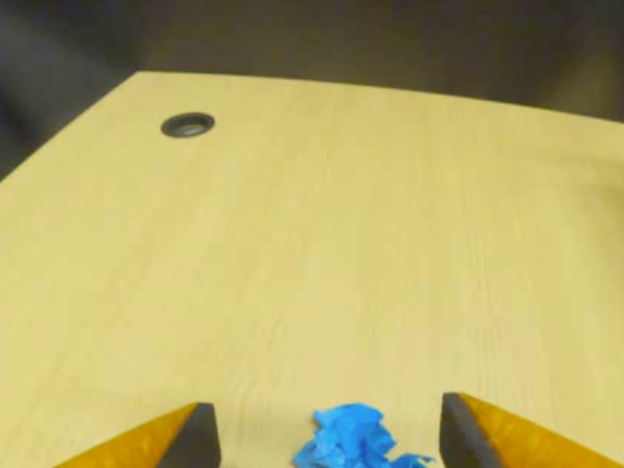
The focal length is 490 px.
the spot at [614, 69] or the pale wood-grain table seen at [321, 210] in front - the pale wood-grain table seen at [321, 210]
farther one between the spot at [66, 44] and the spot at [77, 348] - the spot at [66, 44]
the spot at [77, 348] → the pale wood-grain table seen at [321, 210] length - 22.6 cm
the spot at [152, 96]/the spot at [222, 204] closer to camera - the spot at [222, 204]
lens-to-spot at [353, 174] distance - 43.7 cm
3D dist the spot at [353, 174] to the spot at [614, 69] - 39.7 cm
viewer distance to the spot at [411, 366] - 27.5 cm
